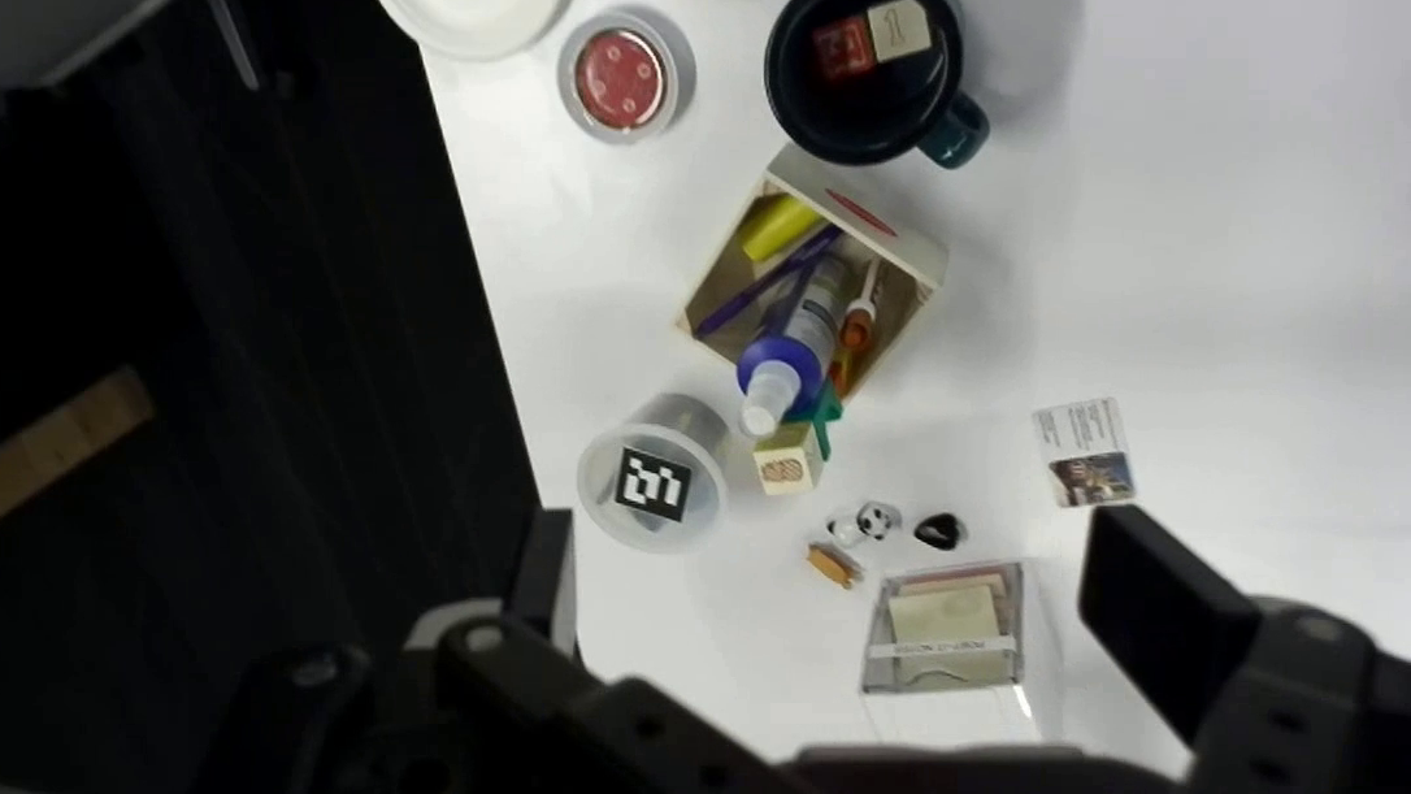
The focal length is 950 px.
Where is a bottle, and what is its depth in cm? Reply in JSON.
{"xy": [786, 354], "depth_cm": 54.2}
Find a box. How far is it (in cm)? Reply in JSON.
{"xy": [821, 185], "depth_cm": 59.8}
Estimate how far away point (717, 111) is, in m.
0.63
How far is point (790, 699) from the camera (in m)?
0.89
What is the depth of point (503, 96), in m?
0.67
